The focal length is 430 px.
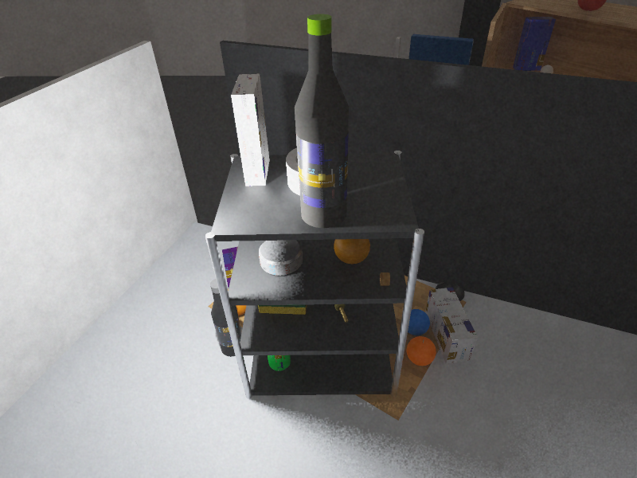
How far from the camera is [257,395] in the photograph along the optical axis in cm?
100.1

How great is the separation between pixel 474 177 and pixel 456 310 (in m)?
0.52

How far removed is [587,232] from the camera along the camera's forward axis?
1.36 meters

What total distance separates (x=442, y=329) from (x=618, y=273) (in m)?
0.76

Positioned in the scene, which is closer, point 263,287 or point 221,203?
point 221,203

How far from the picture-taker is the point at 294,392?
0.99m

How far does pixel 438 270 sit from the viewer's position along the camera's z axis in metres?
1.68

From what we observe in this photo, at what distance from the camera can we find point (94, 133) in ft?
3.41

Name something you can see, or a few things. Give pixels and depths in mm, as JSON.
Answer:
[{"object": "can", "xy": [280, 256], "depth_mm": 827}, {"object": "bottle", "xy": [322, 133], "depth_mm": 592}, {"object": "box", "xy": [451, 325], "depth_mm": 1025}]

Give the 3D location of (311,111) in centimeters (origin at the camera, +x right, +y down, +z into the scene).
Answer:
(-0.9, -17.0, 57.8)

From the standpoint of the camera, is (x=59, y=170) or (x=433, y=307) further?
(x=433, y=307)

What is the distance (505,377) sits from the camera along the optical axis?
1021 mm

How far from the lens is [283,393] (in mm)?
996

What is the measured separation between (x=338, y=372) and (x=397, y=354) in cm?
19.6

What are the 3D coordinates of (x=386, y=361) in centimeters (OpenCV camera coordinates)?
(16.4, 29.4, 104.7)

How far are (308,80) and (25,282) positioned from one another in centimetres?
80.3

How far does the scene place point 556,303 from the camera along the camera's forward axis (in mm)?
1566

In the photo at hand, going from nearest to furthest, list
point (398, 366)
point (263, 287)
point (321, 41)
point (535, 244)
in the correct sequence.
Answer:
point (321, 41)
point (263, 287)
point (398, 366)
point (535, 244)
